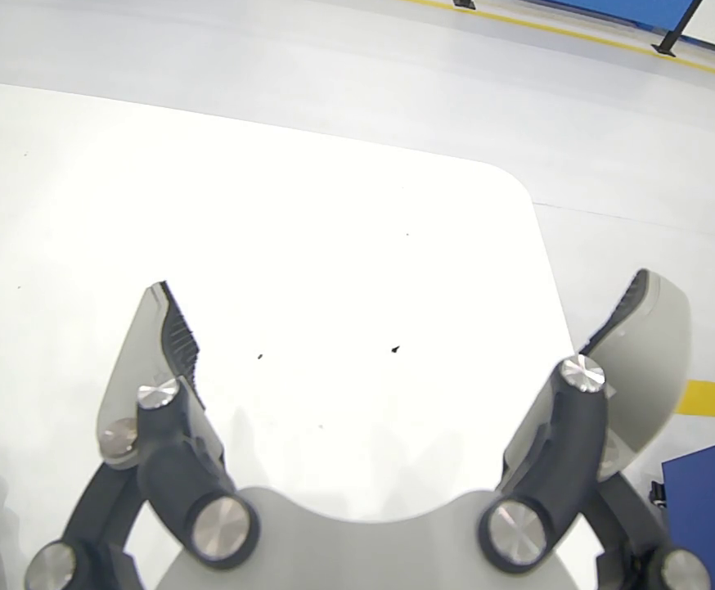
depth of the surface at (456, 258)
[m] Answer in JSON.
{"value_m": 0.34}

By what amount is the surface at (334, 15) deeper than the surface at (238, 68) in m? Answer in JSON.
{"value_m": 0.37}

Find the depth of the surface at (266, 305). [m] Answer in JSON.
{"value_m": 0.30}

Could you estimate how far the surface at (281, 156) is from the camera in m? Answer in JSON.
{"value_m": 0.39}

